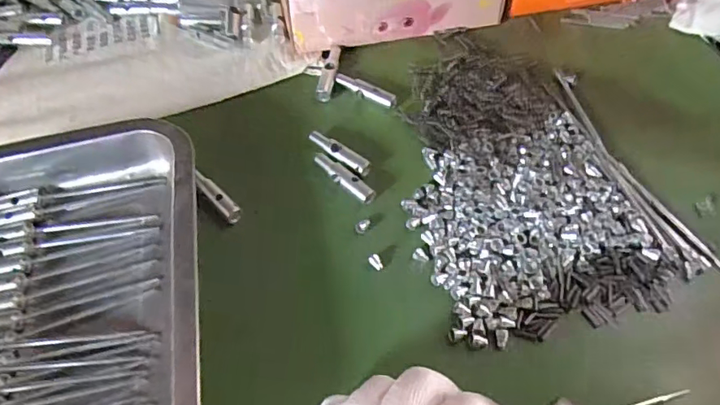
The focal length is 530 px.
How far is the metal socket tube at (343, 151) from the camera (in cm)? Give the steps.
Edges: (310, 133), (368, 170)
True span: about 4.9 cm
Apparent span = sqrt((368 - 310)^2 + (170 - 133)^2) = 69 px
Depth = focal length * true span / apparent span = 530 * 4.9 / 69 = 37.6 cm
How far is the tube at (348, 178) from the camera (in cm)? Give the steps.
Edges: (314, 155), (372, 199)
True span: about 4.9 cm
Apparent span = sqrt((372 - 314)^2 + (199 - 155)^2) = 73 px
Depth = focal length * true span / apparent span = 530 * 4.9 / 73 = 35.6 cm
